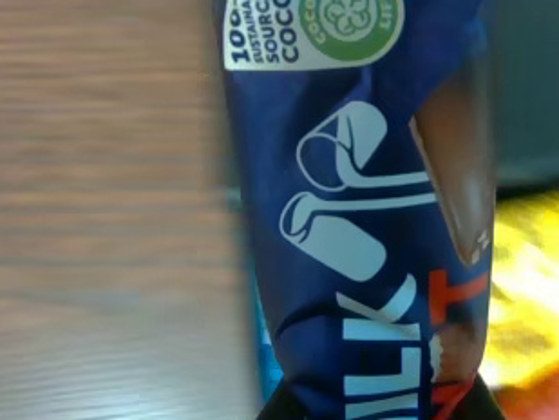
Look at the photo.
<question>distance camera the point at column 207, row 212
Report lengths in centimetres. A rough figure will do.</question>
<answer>about 29 cm</answer>
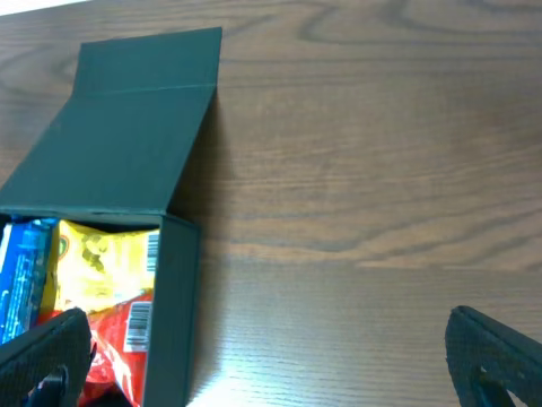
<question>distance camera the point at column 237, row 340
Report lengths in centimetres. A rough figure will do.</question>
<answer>about 36 cm</answer>
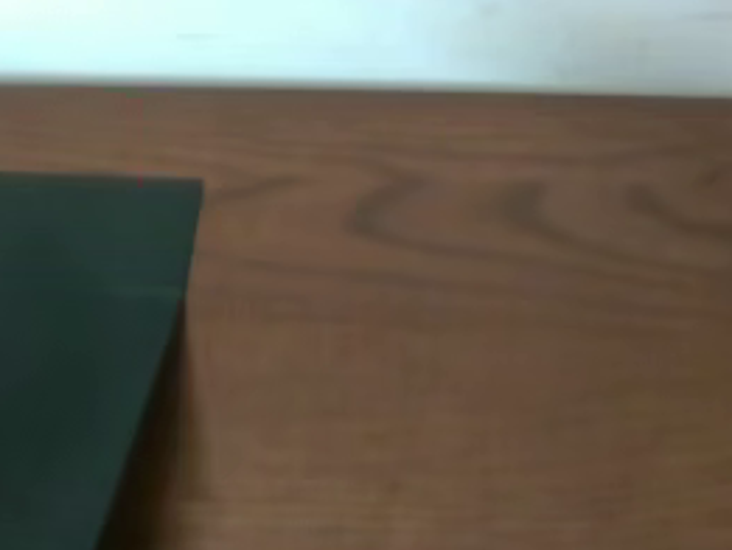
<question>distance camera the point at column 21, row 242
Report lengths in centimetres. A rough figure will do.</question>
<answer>about 55 cm</answer>
